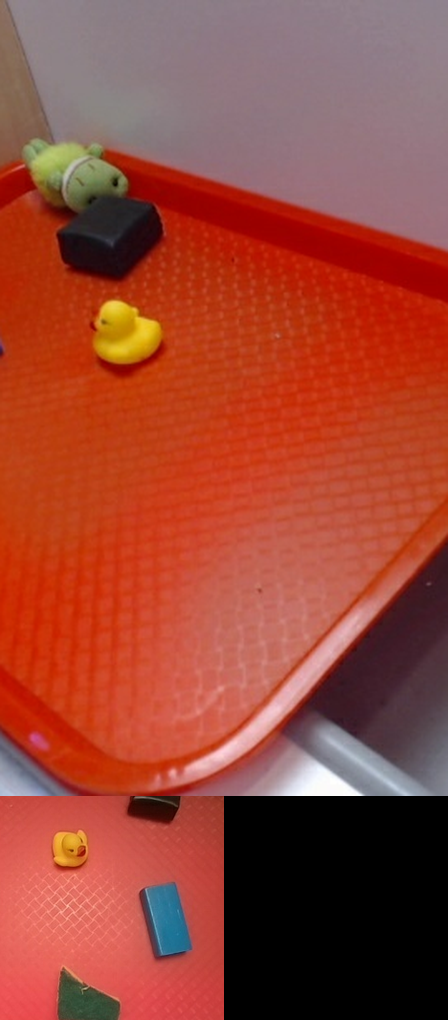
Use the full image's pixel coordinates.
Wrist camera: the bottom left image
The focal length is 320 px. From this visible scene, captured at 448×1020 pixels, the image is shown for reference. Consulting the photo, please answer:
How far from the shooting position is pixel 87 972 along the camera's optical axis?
10.71 inches

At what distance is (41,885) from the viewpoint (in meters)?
0.28

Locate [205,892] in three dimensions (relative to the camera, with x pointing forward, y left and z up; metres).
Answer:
(0.308, -0.083, 0.014)

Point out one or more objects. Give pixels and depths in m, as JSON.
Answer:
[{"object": "yellow duck", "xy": [72, 847], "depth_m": 0.282}, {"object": "blue block", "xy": [166, 919], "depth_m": 0.282}, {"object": "yellow sponge", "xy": [87, 1000], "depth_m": 0.240}]

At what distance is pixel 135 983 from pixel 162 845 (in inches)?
5.10

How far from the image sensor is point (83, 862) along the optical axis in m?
0.29

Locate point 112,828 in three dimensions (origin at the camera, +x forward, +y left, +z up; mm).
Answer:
(310, 0, 74)

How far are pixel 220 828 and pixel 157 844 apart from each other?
0.06m

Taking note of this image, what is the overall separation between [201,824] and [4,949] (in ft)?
0.71

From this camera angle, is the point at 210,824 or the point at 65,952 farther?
the point at 210,824

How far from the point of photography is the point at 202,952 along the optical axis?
293 mm

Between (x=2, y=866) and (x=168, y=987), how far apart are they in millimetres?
183

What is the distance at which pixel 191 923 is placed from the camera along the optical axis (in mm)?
298

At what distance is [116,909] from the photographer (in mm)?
291

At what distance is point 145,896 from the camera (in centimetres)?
28.6

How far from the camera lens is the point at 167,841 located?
0.32 metres

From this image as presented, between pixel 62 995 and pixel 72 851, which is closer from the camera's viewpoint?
pixel 62 995
